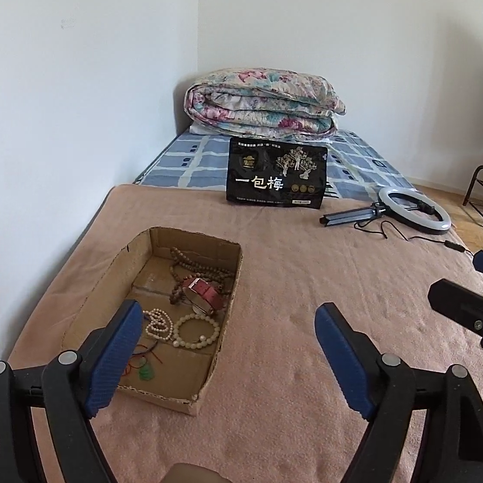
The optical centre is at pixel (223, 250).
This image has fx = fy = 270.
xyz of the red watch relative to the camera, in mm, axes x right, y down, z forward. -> (-36, 71, 332)
